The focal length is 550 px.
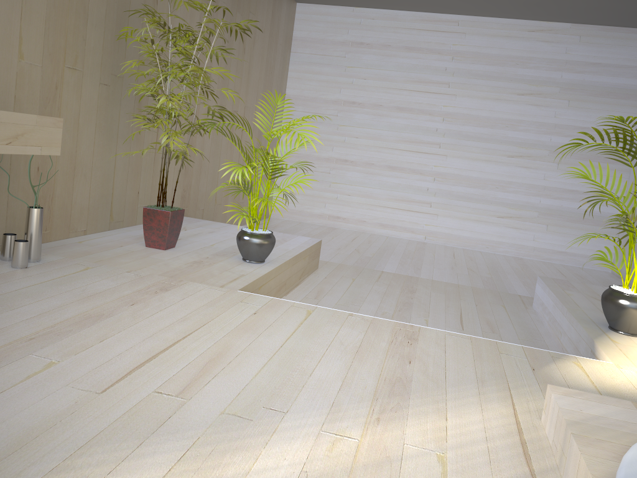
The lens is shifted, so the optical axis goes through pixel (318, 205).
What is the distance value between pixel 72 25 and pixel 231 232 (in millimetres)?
2004

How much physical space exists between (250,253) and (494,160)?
4673 mm

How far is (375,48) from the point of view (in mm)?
7446

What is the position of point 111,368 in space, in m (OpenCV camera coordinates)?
(-0.67, 0.53, 1.79)

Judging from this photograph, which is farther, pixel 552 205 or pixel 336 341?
pixel 552 205

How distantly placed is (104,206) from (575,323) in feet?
10.5

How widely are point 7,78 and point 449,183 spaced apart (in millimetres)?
5598

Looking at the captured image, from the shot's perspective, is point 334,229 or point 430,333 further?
point 334,229

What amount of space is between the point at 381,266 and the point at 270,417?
389 cm

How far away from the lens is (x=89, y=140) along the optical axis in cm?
366

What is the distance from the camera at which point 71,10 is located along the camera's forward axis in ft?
10.9

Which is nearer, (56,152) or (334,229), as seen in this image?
(56,152)

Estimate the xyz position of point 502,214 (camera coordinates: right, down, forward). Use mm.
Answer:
(2414, 111, 7232)

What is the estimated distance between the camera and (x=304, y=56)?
767cm

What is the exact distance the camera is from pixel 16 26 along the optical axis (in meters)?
2.93

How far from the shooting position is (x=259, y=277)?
127 inches

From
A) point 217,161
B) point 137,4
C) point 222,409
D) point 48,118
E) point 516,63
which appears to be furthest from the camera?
point 516,63

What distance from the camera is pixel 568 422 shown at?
1.54 meters

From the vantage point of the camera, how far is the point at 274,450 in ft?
4.70

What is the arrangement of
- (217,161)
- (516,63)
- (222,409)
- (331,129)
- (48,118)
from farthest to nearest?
(331,129) > (516,63) > (217,161) > (48,118) > (222,409)

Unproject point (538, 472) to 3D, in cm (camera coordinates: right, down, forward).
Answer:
(60, 72, 150)

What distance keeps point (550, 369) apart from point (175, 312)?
163cm

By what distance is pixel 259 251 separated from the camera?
11.6 ft
